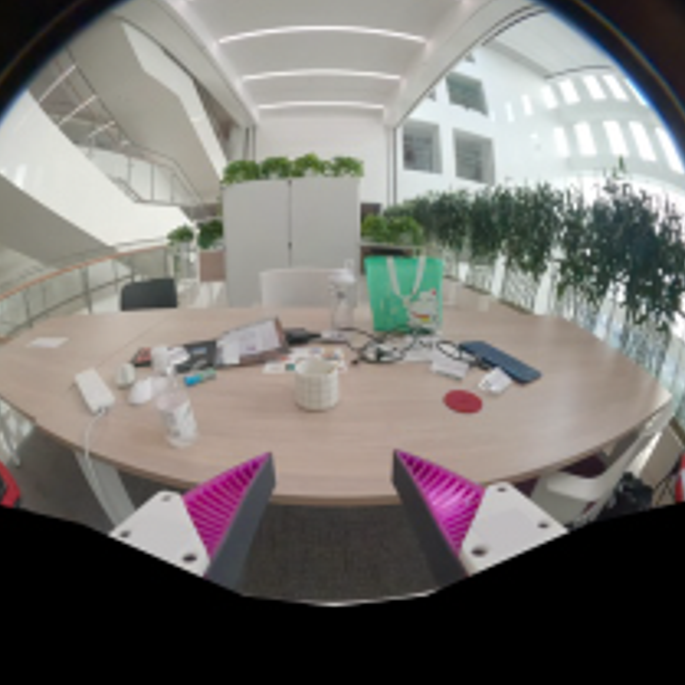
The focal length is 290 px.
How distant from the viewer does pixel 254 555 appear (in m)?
1.017

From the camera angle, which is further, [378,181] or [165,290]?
[378,181]

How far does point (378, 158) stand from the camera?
6.287 m

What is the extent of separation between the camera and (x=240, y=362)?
0.725 m

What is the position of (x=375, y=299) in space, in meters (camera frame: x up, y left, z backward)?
(0.141, -0.109, -0.940)

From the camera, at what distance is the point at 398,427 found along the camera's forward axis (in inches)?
19.74

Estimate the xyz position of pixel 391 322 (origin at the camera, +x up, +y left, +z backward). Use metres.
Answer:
(0.066, -0.164, -0.949)

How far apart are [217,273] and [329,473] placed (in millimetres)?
3249

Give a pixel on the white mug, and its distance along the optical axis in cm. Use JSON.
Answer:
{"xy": [316, 378], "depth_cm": 52.3}

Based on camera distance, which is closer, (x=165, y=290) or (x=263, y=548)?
(x=263, y=548)

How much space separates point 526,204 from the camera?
2.300 m

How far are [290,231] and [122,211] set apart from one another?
2674mm

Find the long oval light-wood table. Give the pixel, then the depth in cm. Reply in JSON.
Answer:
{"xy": [362, 430], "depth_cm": 49.3}

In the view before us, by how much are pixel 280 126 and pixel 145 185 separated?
4.017 m

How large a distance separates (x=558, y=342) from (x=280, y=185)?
9.578ft

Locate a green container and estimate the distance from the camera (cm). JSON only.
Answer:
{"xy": [404, 293], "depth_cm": 90.4}

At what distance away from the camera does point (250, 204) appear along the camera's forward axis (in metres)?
2.771

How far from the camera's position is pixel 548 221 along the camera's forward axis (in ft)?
6.877

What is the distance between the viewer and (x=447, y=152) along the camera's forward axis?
563.5 cm
